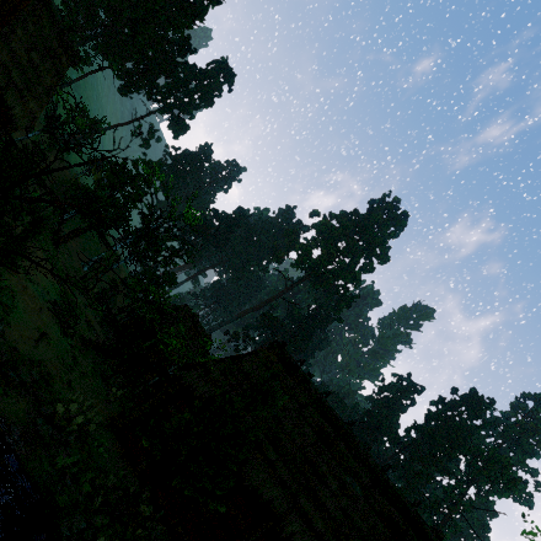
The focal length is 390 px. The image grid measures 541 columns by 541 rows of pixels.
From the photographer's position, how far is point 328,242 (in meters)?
72.7

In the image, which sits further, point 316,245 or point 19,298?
point 316,245

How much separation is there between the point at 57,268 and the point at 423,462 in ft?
206

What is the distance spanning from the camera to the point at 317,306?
74.8m

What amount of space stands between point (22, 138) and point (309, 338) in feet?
169

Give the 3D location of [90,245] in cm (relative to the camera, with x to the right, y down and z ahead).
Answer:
(-2419, -321, 5236)

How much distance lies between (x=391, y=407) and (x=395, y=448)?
7995 millimetres

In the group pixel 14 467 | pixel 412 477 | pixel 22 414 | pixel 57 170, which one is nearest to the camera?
pixel 57 170

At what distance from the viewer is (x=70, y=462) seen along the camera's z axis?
10761 mm

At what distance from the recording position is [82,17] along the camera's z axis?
53241 mm

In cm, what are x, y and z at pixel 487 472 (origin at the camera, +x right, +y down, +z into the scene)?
(3570, 3344, 6379)

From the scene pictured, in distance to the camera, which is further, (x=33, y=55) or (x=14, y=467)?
(x=33, y=55)

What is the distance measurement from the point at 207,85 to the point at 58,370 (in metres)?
61.9

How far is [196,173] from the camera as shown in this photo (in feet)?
247

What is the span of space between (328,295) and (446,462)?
35951mm

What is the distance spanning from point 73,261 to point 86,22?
124 feet

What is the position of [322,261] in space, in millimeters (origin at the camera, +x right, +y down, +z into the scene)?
(8933, -1282, 67821)

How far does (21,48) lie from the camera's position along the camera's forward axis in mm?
18919

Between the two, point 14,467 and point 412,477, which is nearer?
point 14,467

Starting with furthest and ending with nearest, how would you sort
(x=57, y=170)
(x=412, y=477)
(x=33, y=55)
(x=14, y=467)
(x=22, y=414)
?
(x=412, y=477)
(x=33, y=55)
(x=22, y=414)
(x=14, y=467)
(x=57, y=170)

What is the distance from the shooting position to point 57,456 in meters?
10.5

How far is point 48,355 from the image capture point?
44.2 ft

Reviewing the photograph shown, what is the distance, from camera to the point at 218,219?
71838mm
